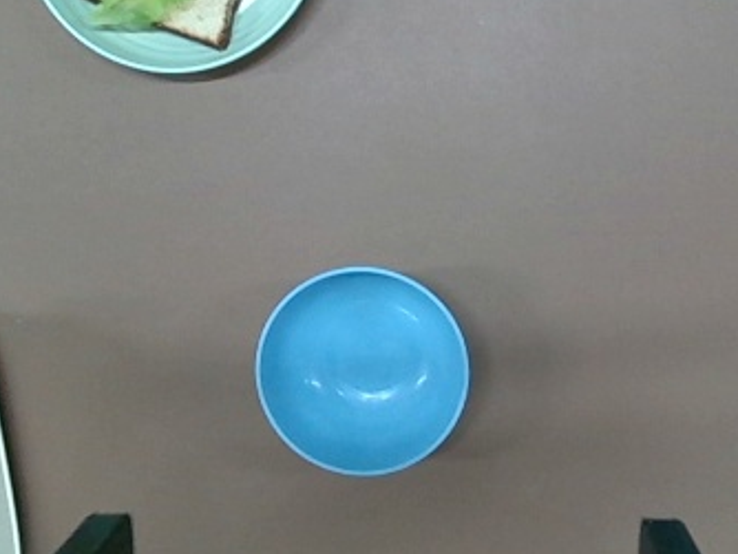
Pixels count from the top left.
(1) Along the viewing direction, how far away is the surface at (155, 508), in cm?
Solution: 63.4
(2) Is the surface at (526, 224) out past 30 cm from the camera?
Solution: Yes
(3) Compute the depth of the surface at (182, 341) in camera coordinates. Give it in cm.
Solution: 61.3
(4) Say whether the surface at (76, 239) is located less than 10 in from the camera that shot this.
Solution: No
